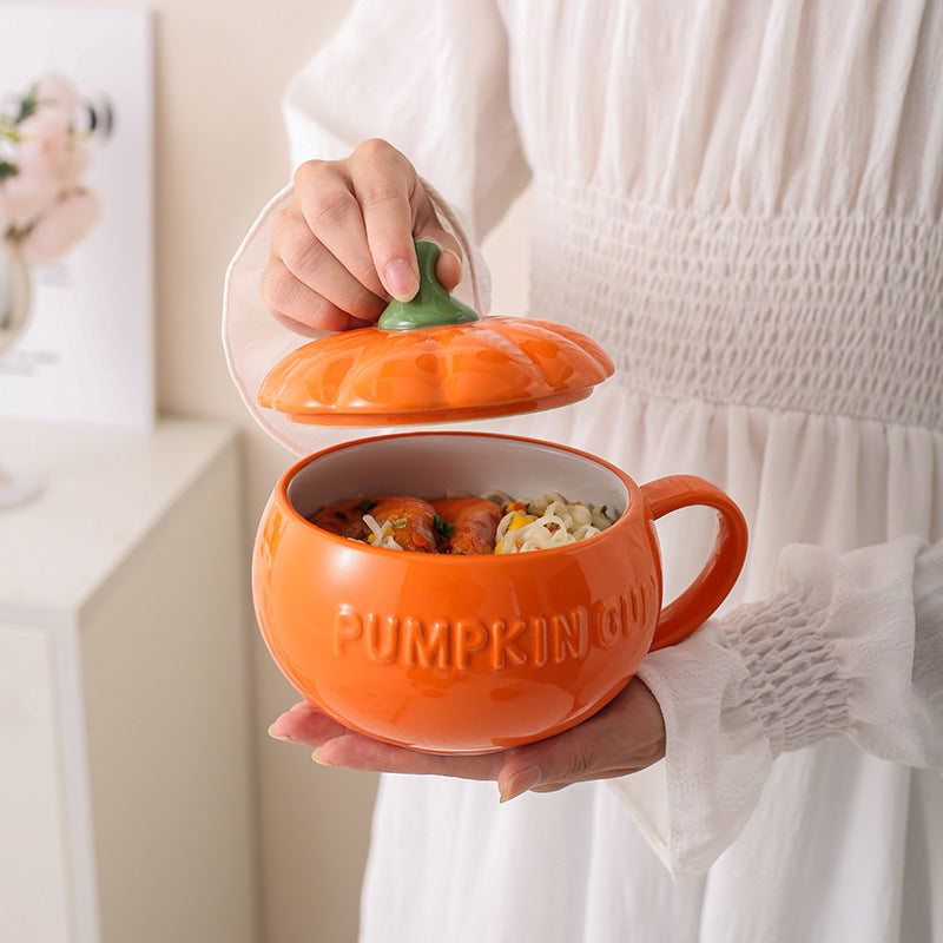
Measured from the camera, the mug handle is 0.600 m away.
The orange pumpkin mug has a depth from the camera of 0.521 m.
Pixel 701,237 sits 0.703 m from the camera.
